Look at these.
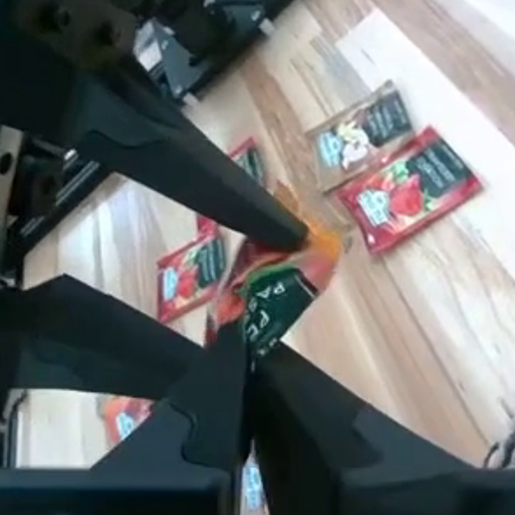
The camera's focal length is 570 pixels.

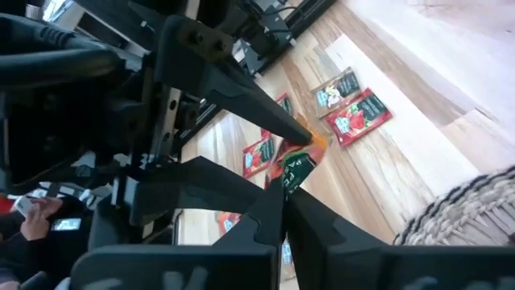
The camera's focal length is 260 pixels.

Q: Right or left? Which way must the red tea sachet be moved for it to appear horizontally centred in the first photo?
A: left
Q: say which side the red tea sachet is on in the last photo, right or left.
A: right
